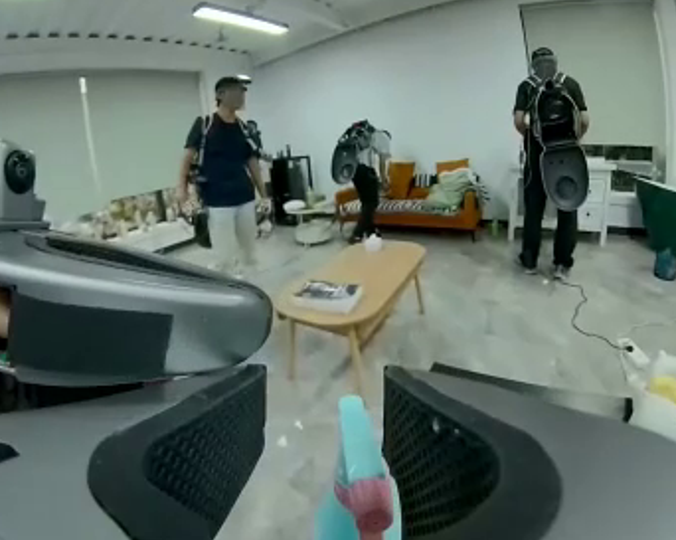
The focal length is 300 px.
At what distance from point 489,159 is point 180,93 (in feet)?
13.485

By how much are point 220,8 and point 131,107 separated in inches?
76.34

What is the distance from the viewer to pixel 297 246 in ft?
11.202

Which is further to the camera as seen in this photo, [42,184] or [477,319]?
[42,184]

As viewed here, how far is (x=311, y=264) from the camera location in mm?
2907

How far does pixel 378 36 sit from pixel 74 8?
3441 mm

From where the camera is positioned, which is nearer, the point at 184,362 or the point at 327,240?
the point at 184,362

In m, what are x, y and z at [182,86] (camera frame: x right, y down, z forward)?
(-2.156, -2.527, 3.341)

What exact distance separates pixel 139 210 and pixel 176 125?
1.296m

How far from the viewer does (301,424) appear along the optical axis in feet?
3.899

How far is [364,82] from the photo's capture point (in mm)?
3408

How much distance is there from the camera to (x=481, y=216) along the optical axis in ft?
10.580

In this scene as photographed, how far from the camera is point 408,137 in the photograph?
3.457 m

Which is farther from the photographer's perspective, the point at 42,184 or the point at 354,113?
the point at 354,113

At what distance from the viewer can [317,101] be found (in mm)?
3833

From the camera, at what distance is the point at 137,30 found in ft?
7.574

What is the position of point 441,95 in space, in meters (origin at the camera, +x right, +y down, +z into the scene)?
(1.258, -1.996, 3.066)

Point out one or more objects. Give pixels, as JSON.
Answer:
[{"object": "teal spray bottle", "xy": [350, 513]}]
